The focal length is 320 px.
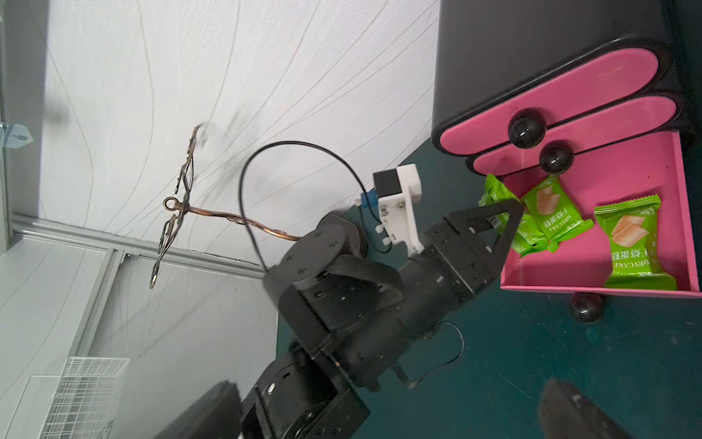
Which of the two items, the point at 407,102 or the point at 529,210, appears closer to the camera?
the point at 529,210

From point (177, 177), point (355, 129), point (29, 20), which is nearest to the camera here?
point (29, 20)

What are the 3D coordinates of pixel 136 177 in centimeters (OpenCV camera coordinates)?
(-40.5, -7.5, 65.6)

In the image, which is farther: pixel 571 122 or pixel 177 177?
pixel 177 177

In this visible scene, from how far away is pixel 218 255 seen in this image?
35.80 inches

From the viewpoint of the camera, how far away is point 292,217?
807 mm

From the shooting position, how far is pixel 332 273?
0.23m

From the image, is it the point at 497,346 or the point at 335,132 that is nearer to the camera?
the point at 497,346

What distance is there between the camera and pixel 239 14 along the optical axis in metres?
0.44

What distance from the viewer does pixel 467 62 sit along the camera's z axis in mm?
298

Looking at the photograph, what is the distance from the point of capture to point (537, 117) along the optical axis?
0.25 metres

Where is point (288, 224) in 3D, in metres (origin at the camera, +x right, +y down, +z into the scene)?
(-0.152, 0.011, 0.829)

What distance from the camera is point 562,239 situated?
33.5cm

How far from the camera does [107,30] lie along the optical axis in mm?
450

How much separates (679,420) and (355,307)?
284 mm

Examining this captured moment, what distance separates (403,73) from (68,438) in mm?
807

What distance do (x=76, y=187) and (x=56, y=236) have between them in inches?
5.66

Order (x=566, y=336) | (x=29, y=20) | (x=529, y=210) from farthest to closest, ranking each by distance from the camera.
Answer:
(x=29, y=20)
(x=529, y=210)
(x=566, y=336)

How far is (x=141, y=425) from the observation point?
2.321 ft

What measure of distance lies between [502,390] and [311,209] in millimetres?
548

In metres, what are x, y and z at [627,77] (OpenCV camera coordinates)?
(0.201, -0.096, 0.213)

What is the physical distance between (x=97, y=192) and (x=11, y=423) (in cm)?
38.3

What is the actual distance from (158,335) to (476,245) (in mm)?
795
